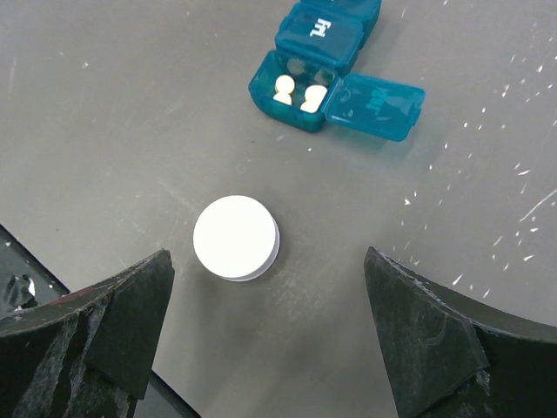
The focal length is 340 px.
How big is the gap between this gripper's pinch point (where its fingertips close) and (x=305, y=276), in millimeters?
22

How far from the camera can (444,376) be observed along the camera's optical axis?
8.2 cm

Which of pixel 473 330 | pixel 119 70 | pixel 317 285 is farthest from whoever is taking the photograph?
pixel 119 70

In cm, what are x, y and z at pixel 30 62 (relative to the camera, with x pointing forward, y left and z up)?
(22.0, 16.2, 9.8)

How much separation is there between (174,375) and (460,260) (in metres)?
0.140

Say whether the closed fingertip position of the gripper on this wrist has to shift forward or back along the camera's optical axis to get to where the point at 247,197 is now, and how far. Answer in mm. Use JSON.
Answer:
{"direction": "forward", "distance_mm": 26}

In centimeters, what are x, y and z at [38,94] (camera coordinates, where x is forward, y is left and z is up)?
(21.2, 15.1, 7.4)

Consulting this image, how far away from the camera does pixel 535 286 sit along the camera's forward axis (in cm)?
14.7

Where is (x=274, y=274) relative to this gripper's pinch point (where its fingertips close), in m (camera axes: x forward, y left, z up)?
(0.013, -0.002, -0.010)

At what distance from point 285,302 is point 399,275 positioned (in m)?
0.061

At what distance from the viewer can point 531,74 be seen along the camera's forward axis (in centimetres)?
17.6

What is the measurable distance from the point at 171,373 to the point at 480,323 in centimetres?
13.2

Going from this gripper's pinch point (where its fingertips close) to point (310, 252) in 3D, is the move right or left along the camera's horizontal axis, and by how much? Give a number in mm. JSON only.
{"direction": "right", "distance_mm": 19}

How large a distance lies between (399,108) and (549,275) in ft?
0.323

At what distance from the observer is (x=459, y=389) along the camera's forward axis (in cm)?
7.5

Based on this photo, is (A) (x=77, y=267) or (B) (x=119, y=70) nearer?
(A) (x=77, y=267)

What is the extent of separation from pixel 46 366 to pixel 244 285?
4.00 inches

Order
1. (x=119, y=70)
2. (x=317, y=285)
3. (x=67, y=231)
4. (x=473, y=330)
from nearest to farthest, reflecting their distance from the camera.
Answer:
(x=473, y=330) → (x=317, y=285) → (x=67, y=231) → (x=119, y=70)

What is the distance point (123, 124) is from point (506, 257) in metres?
0.211

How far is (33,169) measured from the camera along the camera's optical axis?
196 mm

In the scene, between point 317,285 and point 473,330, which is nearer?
point 473,330

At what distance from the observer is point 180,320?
161mm

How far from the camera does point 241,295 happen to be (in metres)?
0.161

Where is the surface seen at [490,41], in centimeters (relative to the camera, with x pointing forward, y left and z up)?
(18.5, -11.6, 9.3)

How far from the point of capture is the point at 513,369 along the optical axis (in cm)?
5.9

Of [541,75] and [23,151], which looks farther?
[23,151]

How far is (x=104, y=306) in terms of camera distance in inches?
3.44
